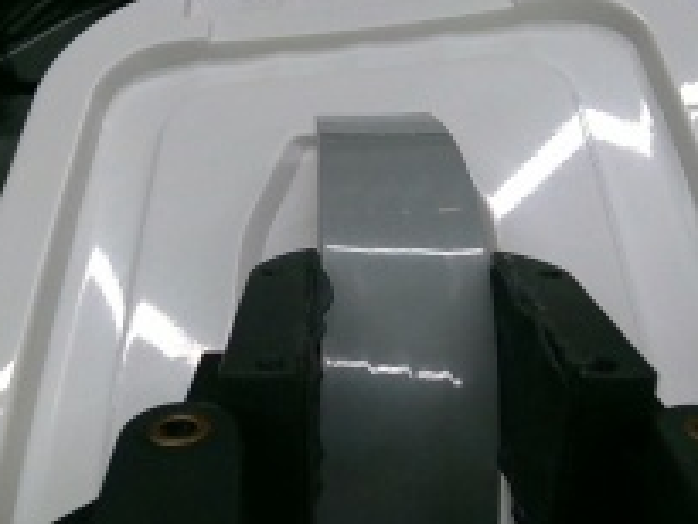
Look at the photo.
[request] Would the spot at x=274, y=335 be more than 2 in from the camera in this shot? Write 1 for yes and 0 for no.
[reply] 1
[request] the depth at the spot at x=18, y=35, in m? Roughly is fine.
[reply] Around 1.87 m.
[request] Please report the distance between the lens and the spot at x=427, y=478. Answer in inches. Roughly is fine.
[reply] Around 4 in.
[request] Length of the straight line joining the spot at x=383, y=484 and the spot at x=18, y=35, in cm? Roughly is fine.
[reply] Around 205 cm.
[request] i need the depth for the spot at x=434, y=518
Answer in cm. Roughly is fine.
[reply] Around 9 cm.
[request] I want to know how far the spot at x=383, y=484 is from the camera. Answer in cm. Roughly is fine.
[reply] Around 9 cm.
